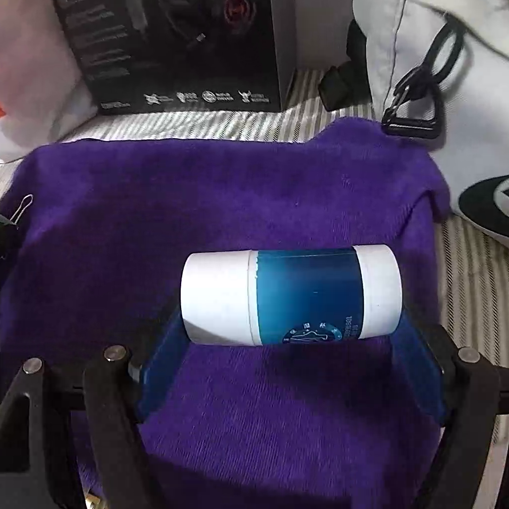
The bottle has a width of 3.2 centimeters.
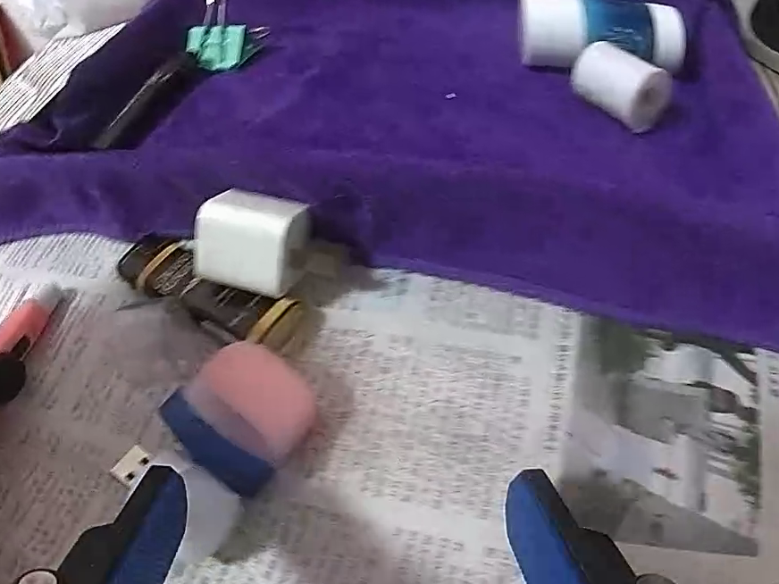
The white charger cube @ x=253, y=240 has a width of 3.4 centimeters.
